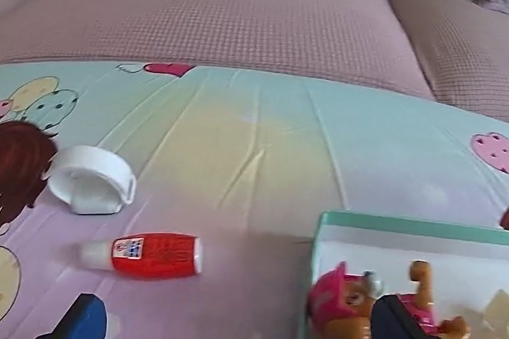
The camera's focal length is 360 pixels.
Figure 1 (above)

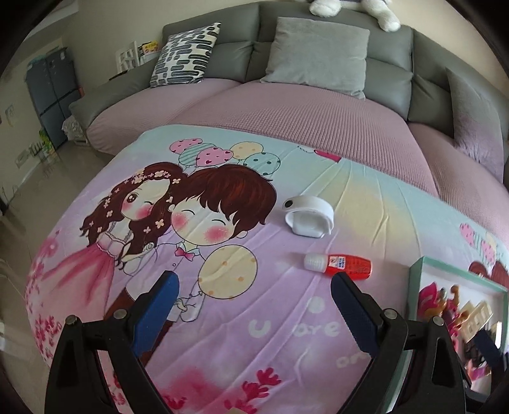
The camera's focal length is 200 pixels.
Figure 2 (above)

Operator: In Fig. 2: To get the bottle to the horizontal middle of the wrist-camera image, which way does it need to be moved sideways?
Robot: left
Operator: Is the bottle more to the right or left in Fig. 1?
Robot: left
